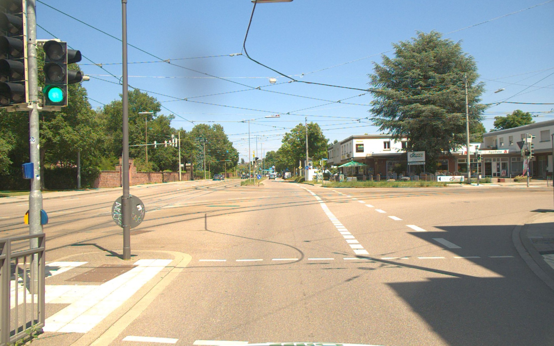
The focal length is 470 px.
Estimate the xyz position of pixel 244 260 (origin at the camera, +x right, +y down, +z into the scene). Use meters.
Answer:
(-0.68, 1.56, 8.43)

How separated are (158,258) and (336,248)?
352cm

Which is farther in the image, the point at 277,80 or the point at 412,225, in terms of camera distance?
the point at 277,80

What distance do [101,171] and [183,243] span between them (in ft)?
161

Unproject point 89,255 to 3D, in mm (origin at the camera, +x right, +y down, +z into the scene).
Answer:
(-3619, 1528, 8800)

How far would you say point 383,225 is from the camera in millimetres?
13491

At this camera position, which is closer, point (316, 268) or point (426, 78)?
point (316, 268)

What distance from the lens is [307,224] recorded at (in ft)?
46.0

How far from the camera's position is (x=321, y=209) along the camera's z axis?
1955cm

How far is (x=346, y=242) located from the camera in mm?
10370

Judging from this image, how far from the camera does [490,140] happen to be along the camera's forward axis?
75.3 metres

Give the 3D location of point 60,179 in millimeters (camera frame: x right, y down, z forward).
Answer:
(-24658, 993, 51893)

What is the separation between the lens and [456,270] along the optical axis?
736 cm

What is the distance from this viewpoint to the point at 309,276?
22.4ft

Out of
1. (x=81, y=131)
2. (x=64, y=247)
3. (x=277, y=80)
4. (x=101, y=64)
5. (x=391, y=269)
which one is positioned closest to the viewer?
(x=391, y=269)

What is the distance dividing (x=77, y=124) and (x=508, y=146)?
57449mm

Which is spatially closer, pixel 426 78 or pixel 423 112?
pixel 423 112

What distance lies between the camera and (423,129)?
60658 millimetres

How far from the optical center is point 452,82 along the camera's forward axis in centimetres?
5813

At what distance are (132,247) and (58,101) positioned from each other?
4.59m

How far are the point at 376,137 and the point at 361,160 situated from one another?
4755 millimetres

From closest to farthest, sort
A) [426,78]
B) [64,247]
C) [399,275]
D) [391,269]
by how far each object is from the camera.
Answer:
1. [399,275]
2. [391,269]
3. [64,247]
4. [426,78]

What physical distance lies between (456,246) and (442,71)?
5284 centimetres
